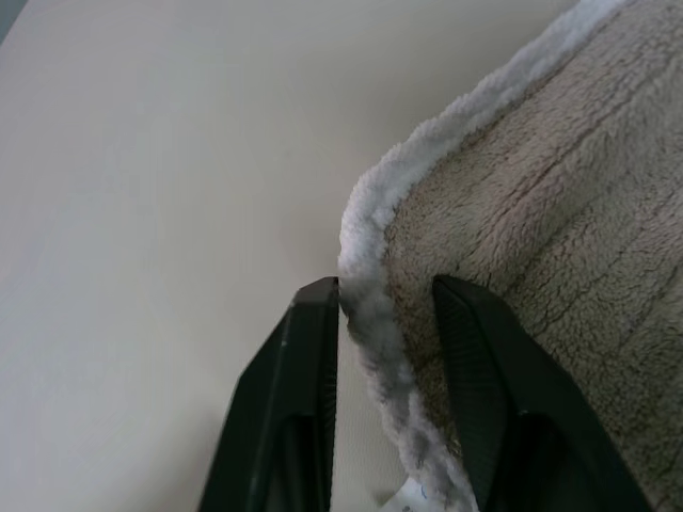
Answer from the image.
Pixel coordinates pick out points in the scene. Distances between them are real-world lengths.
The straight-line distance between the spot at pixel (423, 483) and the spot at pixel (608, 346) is 4.6 cm.
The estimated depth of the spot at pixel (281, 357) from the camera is 6.7 cm.
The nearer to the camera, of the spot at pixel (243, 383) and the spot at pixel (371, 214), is the spot at pixel (243, 383).
